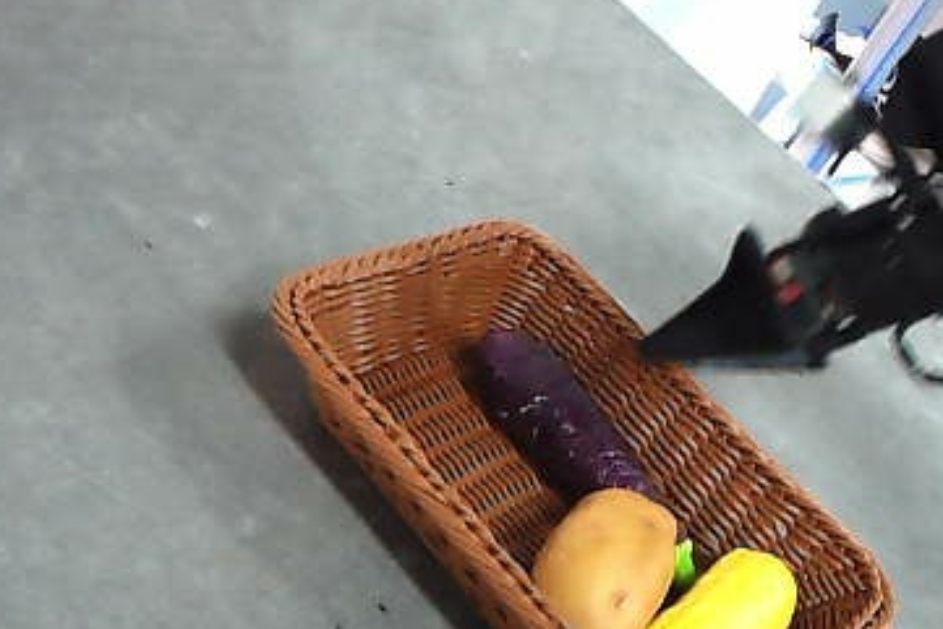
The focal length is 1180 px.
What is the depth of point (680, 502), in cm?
60.7
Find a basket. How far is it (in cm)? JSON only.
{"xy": [380, 324], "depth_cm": 58.8}
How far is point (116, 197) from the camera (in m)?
0.631
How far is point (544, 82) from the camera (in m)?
0.918
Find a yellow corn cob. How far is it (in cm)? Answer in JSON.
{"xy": [735, 612], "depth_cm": 52.1}
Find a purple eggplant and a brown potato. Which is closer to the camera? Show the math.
Purple eggplant: pixel (531, 392), depth ≈ 59.6 cm
Brown potato: pixel (607, 559), depth ≈ 50.2 cm
Depths: 50.2 < 59.6
Closer: brown potato
